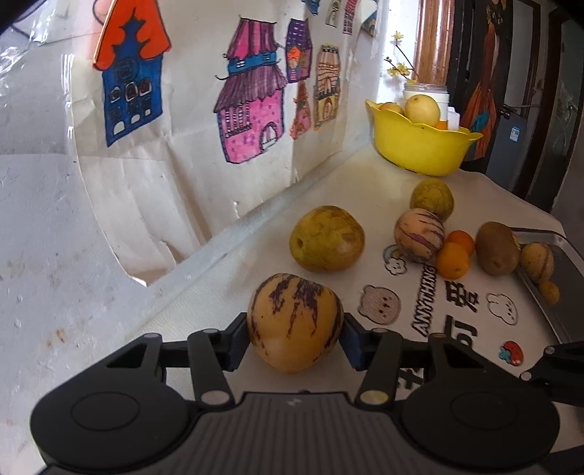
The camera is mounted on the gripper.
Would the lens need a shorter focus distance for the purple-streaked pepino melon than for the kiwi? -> Yes
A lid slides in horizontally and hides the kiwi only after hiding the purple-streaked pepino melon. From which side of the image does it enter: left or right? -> Left
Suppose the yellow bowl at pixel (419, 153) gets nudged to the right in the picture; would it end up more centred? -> No
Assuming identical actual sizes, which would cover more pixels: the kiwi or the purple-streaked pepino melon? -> The purple-streaked pepino melon
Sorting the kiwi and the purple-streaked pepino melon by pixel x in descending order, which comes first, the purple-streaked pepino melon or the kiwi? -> The kiwi
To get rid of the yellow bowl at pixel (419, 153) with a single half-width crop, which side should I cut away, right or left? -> Right
